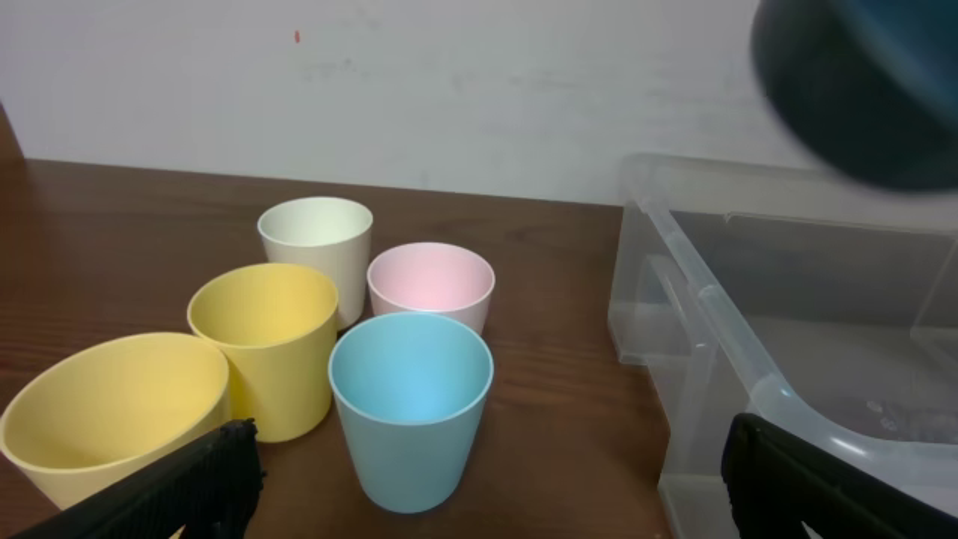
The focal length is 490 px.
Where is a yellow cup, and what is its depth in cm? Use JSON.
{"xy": [261, 312], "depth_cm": 31.3}
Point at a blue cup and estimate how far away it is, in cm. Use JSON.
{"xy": [410, 361], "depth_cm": 27.8}
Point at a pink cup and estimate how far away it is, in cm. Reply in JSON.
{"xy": [430, 277], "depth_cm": 36.9}
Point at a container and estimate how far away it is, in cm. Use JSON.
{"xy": [783, 307], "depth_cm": 41.5}
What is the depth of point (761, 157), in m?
0.569
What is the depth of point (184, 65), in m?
0.534
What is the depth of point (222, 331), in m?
0.291
